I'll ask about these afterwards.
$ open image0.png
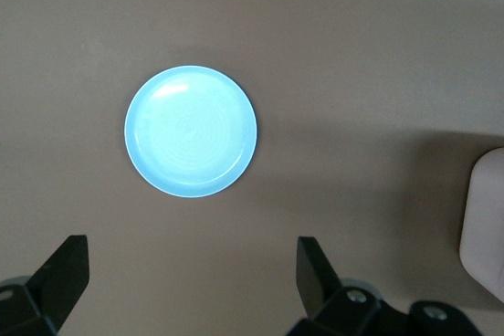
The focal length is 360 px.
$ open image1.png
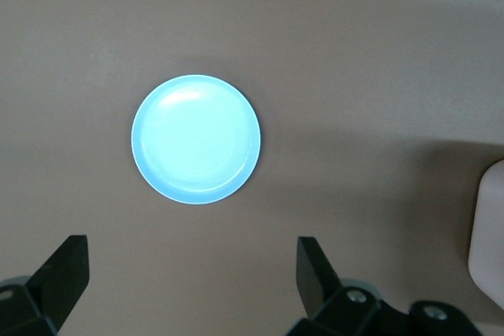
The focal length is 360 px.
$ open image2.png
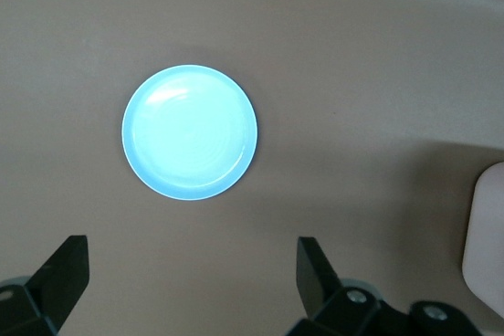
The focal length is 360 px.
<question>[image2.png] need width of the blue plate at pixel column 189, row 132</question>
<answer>18.7cm</answer>
